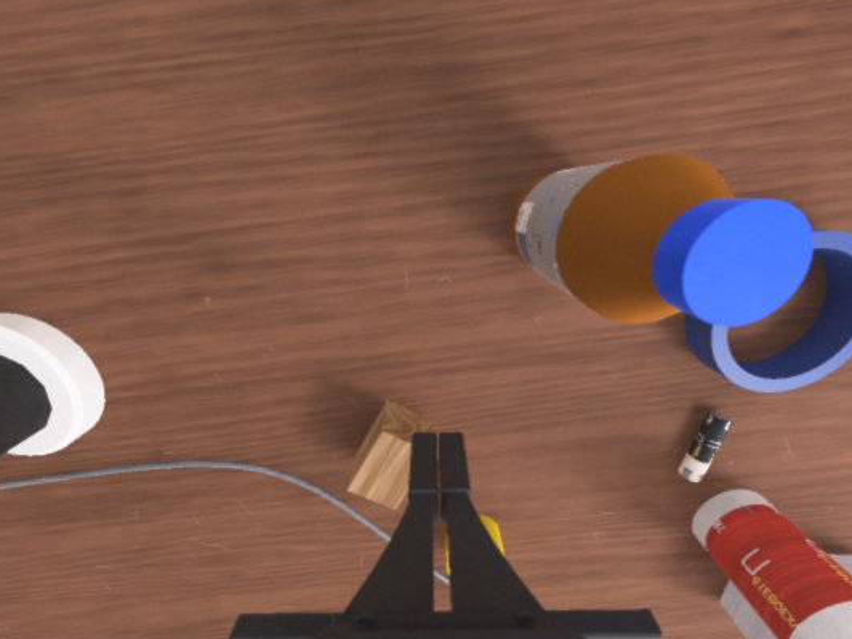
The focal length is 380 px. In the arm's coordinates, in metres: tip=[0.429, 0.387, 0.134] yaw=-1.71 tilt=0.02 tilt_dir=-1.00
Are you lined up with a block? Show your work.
Block: pixel (386, 455)
Where the gripper would land: (432, 359)
Error right in the picture ≈ -0.029 m
Error up in the picture ≈ -0.045 m
Picture right, in the arm's axes = (cos(yaw), sin(yaw)) = (cos(-1.71), sin(-1.71)) = (-0.139, -0.990)
Picture up, in the arm's axes = (-sin(yaw), cos(yaw)) = (0.990, -0.139)
Move = error right * picture right + error up * picture up = -0.029 * (-0.139, -0.990) + (-0.045) * (0.990, -0.139) = (-0.041, 0.035) m
Goal = tip + move = (0.429, 0.387) + (-0.041, 0.035) = (0.388, 0.422) m
Distance to move = sqrt((-0.041)^2 + 0.035^2) = 0.054 m
Lined up (within 0.02 m)? 0.054 >= 0.02, so no
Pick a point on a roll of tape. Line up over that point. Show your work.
Roll of tape: pixel (823, 337)
Where the gripper would land: (432, 359)
Error right in the picture ≈ 0.236 m
Error up in the picture ≈ 0.013 m
Picture right, in the arm's axes = (cos(yaw), sin(yaw)) = (cos(-1.71), sin(-1.71)) = (-0.139, -0.990)
Picture up, in the arm's axes = (-sin(yaw), cos(yaw)) = (0.990, -0.139)
Move = error right * picture right + error up * picture up = 0.236 * (-0.139, -0.990) + 0.013 * (0.990, -0.139) = (-0.020, -0.235) m
Goal = tip + move = (0.429, 0.387) + (-0.020, -0.235) = (0.409, 0.152) m
Distance to move = sqrt((-0.020)^2 + (-0.235)^2) = 0.236 m
Lined up already (within 0.02 m)? 0.236 >= 0.02, so no
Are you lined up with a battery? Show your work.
Battery: pixel (705, 446)
Where the gripper would land: (432, 359)
Error right in the picture ≈ 0.183 m
Error up in the picture ≈ -0.063 m
Picture right, in the arm's axes = (cos(yaw), sin(yaw)) = (cos(-1.71), sin(-1.71)) = (-0.139, -0.990)
Picture up, in the arm's axes = (-sin(yaw), cos(yaw)) = (0.990, -0.139)
Move = error right * picture right + error up * picture up = 0.183 * (-0.139, -0.990) + (-0.063) * (0.990, -0.139) = (-0.088, -0.172) m
Goal = tip + move = (0.429, 0.387) + (-0.088, -0.172) = (0.341, 0.215) m
Distance to move = sqrt((-0.088)^2 + (-0.172)^2) = 0.193 m
Lined up (within 0.02 m)? 0.193 >= 0.02, so no
